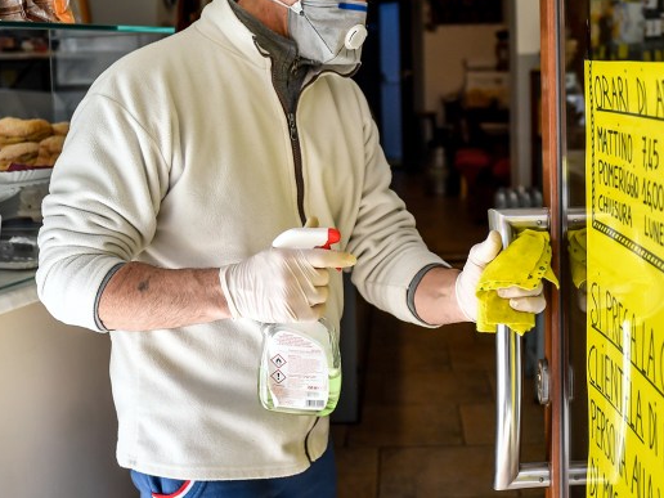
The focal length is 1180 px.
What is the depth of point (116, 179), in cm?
169.0
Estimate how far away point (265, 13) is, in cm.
198.4
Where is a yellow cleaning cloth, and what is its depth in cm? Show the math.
Pixel: (512, 274)
Endpoints: (484, 331), (541, 232)
Span in pixels = √((541 - 484)² + (331 - 232)²) = 114 px
Physical span ≈ 14.4 cm
Distance = focal length × physical span / span in pixels = 1180 × 14.4 / 114 = 149.1 cm
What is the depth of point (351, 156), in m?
2.023
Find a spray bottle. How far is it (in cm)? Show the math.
Pixel: (301, 349)
Endpoints: (297, 412), (308, 228)
Span in pixels = √((308 - 297)² + (412 - 228)²) = 184 px
Physical span ≈ 27.9 cm
Distance = focal length × physical span / span in pixels = 1180 × 27.9 / 184 = 178.9 cm
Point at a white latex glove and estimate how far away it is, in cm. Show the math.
Pixel: (281, 283)
Endpoints: (224, 296), (355, 261)
Span in pixels = √((355 - 224)² + (296 - 261)²) = 136 px
Physical span ≈ 18.8 cm
Distance = focal length × physical span / span in pixels = 1180 × 18.8 / 136 = 163.1 cm
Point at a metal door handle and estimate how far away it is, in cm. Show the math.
Pixel: (515, 378)
Endpoints: (515, 209), (520, 487)
Span in pixels = √((520 - 515)² + (487 - 209)²) = 278 px
Physical span ≈ 36.3 cm
Distance = focal length × physical span / span in pixels = 1180 × 36.3 / 278 = 154.1 cm
